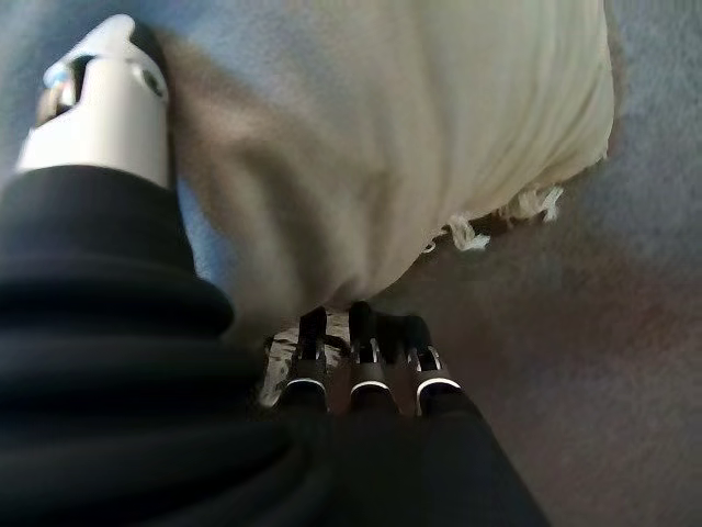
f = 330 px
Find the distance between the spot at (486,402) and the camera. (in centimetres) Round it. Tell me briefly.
That's 41 cm.
